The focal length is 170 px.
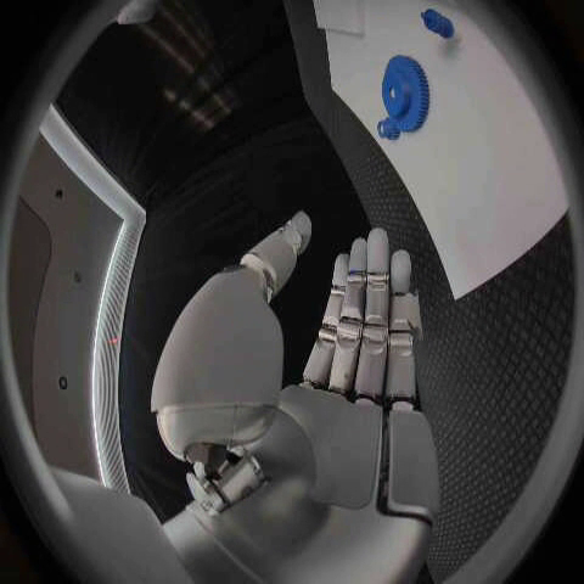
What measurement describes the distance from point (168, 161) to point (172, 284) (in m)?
0.90

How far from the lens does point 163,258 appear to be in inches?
40.59

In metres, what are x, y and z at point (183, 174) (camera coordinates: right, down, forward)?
(-1.008, -0.863, 1.169)

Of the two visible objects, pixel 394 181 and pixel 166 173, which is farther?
pixel 166 173

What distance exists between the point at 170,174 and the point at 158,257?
25.09 inches

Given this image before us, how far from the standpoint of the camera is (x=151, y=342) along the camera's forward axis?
82.5cm

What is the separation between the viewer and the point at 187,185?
1166 millimetres

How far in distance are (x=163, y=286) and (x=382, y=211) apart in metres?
1.29

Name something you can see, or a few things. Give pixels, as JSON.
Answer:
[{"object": "board", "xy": [499, 183]}, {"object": "blue gear", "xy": [405, 89]}]

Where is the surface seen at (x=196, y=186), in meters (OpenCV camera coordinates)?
(-0.804, -0.702, 1.128)

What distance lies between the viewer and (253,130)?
109.7 cm

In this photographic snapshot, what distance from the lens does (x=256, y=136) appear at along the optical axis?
1.12 m

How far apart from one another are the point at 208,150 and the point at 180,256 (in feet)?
2.53

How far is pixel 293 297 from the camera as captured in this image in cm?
70.2

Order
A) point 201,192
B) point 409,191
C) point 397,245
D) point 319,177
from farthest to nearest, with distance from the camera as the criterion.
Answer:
1. point 201,192
2. point 319,177
3. point 397,245
4. point 409,191

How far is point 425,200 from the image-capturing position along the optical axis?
131mm

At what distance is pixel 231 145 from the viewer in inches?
44.89

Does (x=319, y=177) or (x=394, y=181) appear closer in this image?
(x=394, y=181)
